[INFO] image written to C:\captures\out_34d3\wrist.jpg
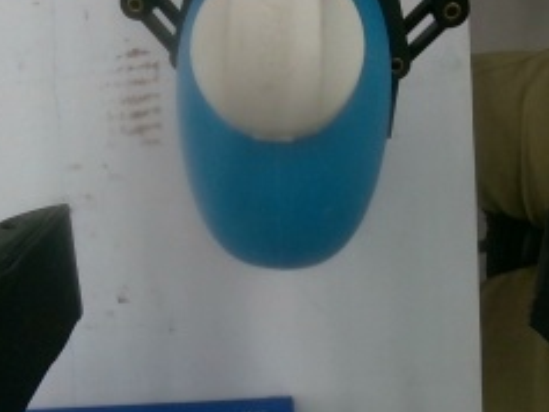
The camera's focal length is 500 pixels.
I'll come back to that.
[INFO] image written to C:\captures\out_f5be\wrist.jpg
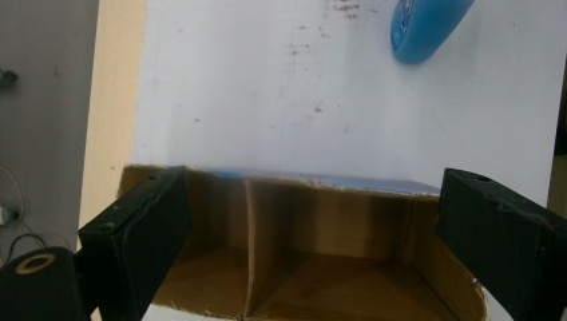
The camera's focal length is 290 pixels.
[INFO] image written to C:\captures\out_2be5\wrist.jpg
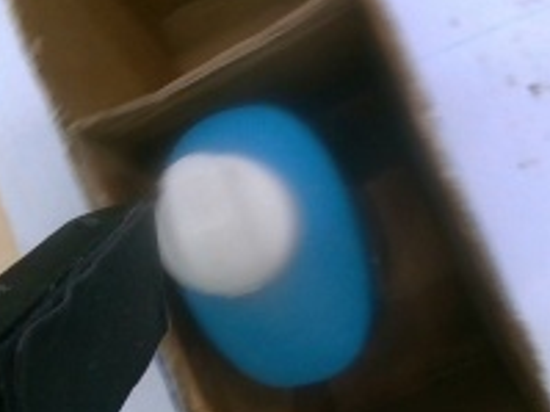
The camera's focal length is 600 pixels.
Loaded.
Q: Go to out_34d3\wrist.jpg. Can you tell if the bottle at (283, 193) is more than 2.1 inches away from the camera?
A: yes
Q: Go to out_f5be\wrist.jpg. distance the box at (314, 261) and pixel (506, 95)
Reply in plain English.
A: Taking depth into account, the box at (314, 261) and pixel (506, 95) are 11.0 inches apart.
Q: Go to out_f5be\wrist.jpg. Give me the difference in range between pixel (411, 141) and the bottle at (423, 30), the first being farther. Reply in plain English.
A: Depth-wise, pixel (411, 141) exceeds the bottle at (423, 30) by 3.2 inches.
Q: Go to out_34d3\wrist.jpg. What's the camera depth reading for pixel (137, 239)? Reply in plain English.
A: The distance from the camera to pixel (137, 239) is 14.3 inches.
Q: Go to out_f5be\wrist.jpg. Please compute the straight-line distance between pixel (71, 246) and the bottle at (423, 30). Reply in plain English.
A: Pixel (71, 246) and the bottle at (423, 30) sit about 56.6 inches from each other.
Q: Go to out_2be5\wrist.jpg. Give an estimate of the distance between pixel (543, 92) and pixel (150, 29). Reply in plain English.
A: The estimated distance from pixel (150, 29) to pixel (543, 92) is 8.4 inches.
